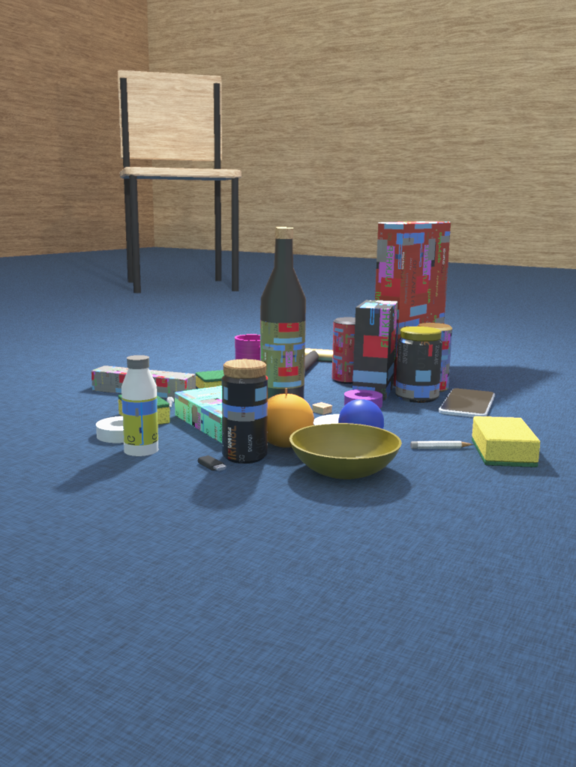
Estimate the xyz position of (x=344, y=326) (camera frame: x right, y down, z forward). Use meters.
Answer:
(0.108, -0.109, 1.379)

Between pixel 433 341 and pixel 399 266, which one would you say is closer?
pixel 433 341

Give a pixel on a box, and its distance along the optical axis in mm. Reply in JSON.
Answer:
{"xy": [375, 346], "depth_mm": 1275}

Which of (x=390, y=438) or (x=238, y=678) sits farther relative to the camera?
(x=390, y=438)

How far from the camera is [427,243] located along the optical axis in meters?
1.401

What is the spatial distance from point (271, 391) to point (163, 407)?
187 millimetres

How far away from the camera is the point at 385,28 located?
4354 mm

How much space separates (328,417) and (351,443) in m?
0.174

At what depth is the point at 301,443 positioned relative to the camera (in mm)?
971

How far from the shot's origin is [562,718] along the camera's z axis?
1.625 feet

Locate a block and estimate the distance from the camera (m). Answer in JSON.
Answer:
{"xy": [322, 408], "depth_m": 1.200}

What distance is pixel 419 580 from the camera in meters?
0.676

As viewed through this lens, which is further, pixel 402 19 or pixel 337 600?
pixel 402 19

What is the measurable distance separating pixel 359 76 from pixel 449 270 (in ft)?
4.936

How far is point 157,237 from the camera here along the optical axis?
553.1 centimetres

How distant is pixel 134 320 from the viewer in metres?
2.126

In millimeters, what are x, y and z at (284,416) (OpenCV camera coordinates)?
(-5, 46, 998)

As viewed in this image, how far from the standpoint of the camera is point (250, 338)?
1.477 meters

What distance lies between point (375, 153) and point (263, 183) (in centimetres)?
84.0
